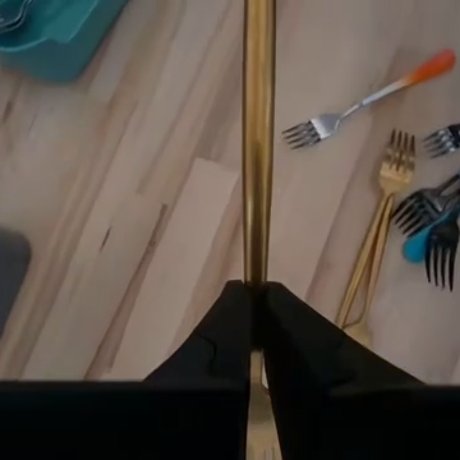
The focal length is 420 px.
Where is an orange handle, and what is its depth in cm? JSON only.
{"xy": [440, 64], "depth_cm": 36.5}
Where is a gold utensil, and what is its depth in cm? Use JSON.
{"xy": [396, 168], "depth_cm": 34.7}
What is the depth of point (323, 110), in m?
0.371
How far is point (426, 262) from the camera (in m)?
0.353
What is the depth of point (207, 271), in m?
0.364
